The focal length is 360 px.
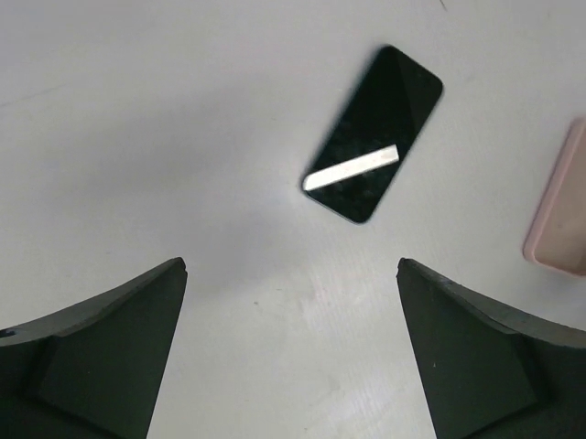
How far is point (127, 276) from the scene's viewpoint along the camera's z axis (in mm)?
302

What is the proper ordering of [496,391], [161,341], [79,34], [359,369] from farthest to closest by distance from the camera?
[359,369] > [79,34] > [161,341] > [496,391]

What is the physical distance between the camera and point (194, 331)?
31.6 cm

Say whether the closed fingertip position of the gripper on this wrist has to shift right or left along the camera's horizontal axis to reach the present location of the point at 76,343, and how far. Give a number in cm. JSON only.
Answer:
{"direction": "left", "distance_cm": 4.5}

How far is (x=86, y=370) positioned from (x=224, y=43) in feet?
0.915

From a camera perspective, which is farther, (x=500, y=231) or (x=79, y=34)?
(x=500, y=231)

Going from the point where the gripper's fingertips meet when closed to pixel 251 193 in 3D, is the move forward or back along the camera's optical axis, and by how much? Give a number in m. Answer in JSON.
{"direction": "forward", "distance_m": 0.159}

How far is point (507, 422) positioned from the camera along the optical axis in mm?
74

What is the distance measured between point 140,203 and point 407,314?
239mm

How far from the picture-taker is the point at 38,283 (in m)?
0.291

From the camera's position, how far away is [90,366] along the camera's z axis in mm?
81

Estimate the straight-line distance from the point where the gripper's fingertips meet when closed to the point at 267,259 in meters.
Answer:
0.171

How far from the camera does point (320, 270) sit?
32.7cm

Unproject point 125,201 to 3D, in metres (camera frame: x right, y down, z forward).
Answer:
(-0.140, -0.019, 0.294)

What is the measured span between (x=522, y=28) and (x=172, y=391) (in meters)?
0.458

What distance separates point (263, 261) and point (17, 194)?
20.3cm

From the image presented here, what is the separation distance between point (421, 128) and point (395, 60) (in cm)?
6.3

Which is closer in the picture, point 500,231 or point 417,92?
point 417,92

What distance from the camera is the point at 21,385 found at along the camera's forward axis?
61 mm

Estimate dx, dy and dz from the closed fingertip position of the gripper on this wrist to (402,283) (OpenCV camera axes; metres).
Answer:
(0.045, 0.006, -0.005)

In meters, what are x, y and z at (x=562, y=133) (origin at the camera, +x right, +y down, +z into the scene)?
(0.260, -0.089, 0.345)

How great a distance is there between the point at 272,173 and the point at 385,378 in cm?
22.6

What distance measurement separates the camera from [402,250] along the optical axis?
1.103ft

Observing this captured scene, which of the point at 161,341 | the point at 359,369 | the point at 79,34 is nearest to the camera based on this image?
the point at 161,341

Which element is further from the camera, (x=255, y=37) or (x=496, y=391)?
(x=255, y=37)

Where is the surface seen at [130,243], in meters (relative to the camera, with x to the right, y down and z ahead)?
(-0.138, 0.015, 0.299)

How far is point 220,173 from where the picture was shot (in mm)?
303
